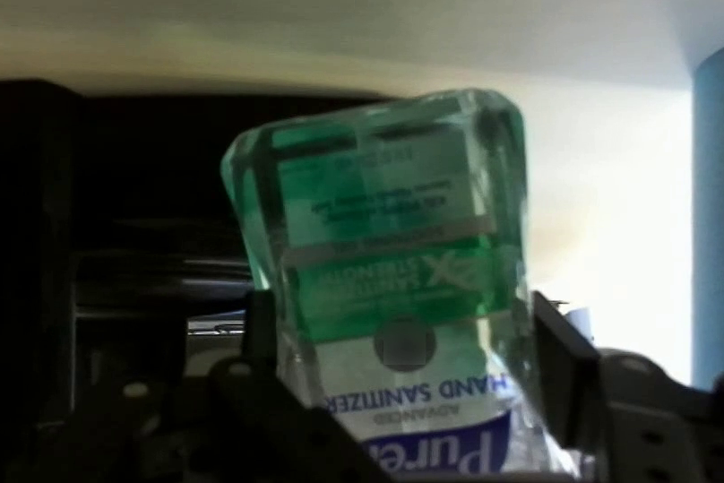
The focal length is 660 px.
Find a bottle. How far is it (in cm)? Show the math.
Location: (378, 188)
Opposite edges: (277, 307), (524, 277)
Apparent span = √((524 − 277)² + (307 − 277)²) = 249 px
Physical span ≈ 5.4 cm
Depth = focal length × physical span ÷ apparent span = 660 × 5.4 ÷ 249 = 14.3 cm
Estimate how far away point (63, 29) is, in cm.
17.3
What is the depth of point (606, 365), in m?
0.122
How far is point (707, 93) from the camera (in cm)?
19.2
